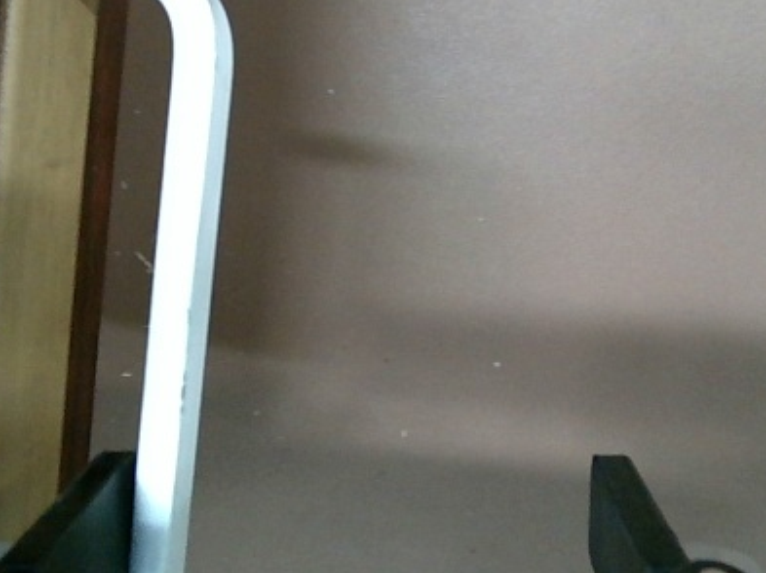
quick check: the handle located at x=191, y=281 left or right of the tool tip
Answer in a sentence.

From the hand's current position, the handle located at x=191, y=281 is to the left.

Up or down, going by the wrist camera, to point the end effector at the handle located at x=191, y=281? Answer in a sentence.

Per the wrist feed, pointing the jaws at the handle located at x=191, y=281 needs a move up.

